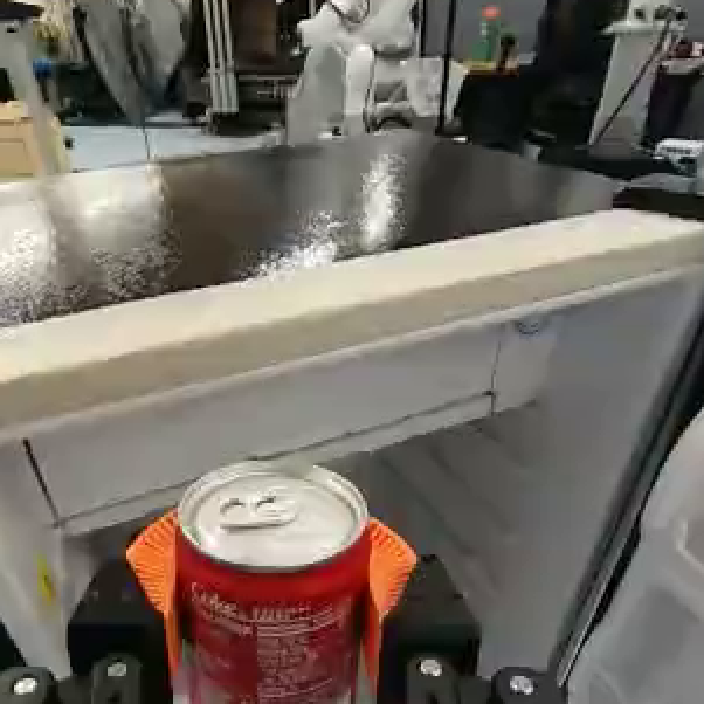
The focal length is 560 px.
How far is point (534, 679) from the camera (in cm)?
12.3
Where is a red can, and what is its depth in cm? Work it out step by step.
Pixel: (281, 695)
Endpoints: (190, 637), (356, 637)
Size in the image = 356 - 190 = 166 px
Physical size ≈ 4.7 cm
Distance = focal length × physical size / size in the image = 560 × 4.7 / 166 = 15.9 cm
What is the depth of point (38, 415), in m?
0.227
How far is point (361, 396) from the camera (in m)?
0.387
